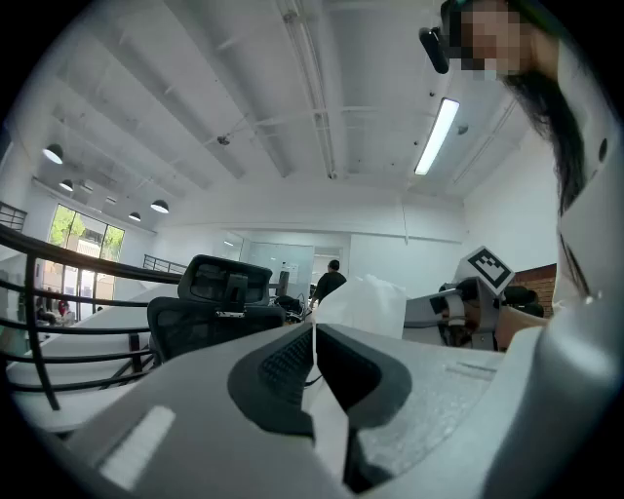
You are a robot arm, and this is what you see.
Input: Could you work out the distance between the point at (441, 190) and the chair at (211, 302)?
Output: Approx. 3.82 m.
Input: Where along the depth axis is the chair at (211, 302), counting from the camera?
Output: Approx. 0.40 m.
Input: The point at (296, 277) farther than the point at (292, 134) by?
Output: Approx. 2.47 m.
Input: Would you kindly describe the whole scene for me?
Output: The view looks past a gripper with black fingers, with thin white material between them, into a large room with white walls and a white beamed ceiling. A black mesh chair and a dark railing are on the left, with a bright window beyond, and a person in dark clothing is in the background. On the right are a person with long dark hair and a blurred face, and a black-and-white square marker.
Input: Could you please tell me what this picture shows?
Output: It is a wide fisheye view from a gripper with black ribbed fingers in a bright, white-walled indoor workspace, with people and a black office chair in view.
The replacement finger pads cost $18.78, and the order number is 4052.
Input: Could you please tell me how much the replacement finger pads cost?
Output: $18.78
